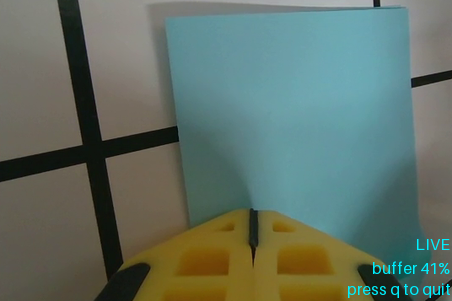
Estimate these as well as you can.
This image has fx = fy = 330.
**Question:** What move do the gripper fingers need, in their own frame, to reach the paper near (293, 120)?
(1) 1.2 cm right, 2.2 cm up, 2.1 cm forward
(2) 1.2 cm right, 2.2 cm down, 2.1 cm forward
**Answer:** 1

